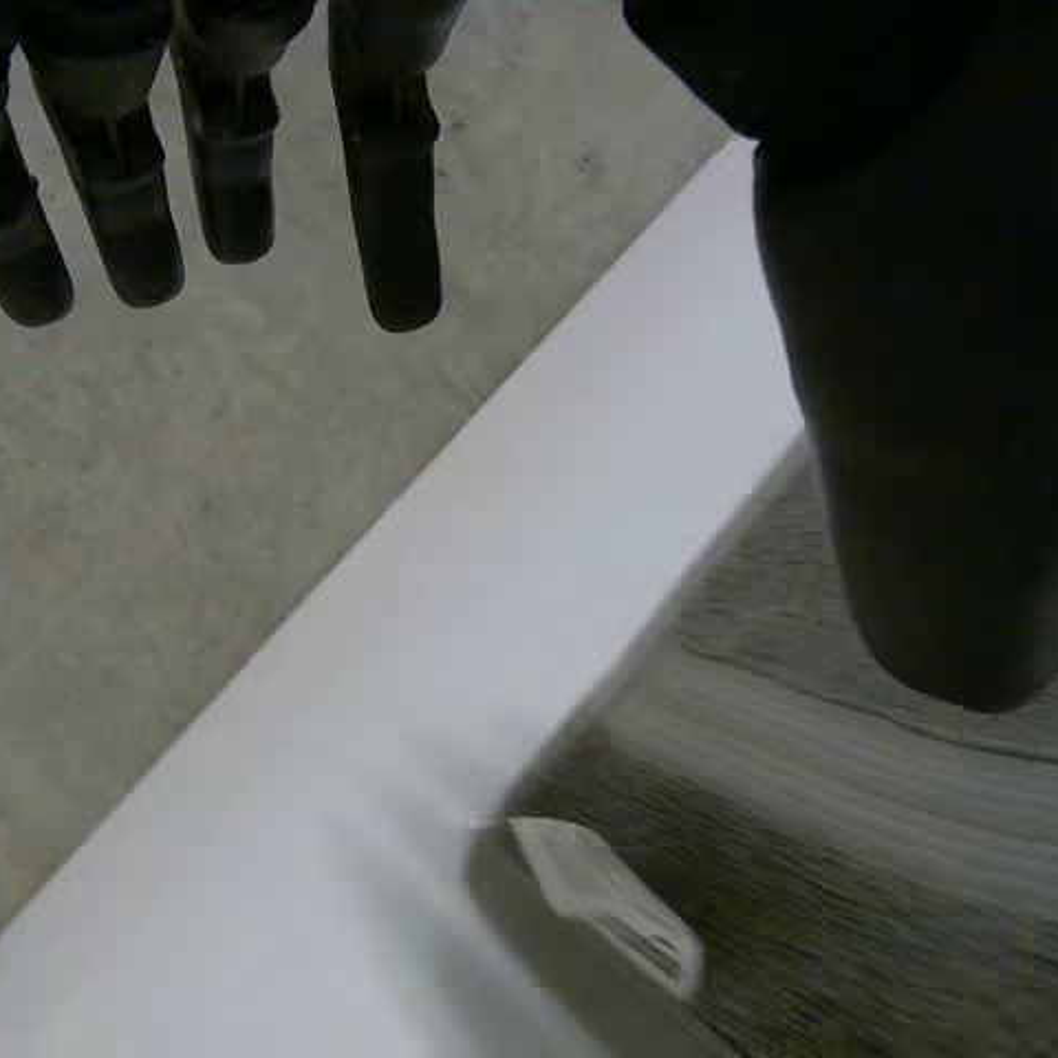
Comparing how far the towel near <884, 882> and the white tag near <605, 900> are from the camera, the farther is the white tag.
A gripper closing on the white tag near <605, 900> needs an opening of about 2 cm.
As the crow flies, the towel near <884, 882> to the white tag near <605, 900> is 8 cm.
